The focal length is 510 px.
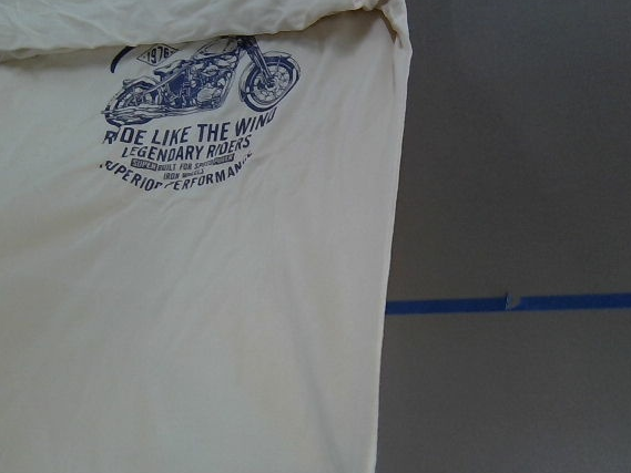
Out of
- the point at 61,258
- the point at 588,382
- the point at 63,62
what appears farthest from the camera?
the point at 63,62

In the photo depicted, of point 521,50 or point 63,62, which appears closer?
point 521,50

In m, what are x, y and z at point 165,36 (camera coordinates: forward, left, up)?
(0.405, 0.118, 0.158)

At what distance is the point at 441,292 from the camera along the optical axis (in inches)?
14.76

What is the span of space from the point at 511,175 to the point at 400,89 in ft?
0.334

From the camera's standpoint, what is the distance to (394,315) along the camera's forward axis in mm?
372

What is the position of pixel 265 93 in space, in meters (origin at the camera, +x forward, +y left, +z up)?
(0.379, 0.037, 0.105)

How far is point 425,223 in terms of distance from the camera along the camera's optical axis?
38.1 cm

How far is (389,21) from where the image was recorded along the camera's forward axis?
1.254 feet

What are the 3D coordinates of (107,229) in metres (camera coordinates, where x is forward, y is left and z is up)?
(0.375, 0.152, 0.005)

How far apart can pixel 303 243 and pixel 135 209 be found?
12.7 cm

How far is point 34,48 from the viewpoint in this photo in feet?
1.382

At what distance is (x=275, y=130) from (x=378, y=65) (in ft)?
0.298

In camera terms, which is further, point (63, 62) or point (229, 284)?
point (63, 62)

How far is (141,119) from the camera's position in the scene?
0.404 meters

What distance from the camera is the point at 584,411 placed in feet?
1.118

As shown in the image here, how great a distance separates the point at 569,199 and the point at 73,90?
39.7cm

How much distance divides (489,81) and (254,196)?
193mm

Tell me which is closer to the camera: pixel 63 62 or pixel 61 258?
pixel 61 258

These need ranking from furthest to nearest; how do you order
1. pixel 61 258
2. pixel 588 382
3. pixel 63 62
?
pixel 63 62 → pixel 61 258 → pixel 588 382

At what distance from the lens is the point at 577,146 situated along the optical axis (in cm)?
36.0

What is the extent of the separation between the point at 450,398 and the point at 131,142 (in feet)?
1.002

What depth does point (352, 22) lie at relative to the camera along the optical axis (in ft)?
1.256
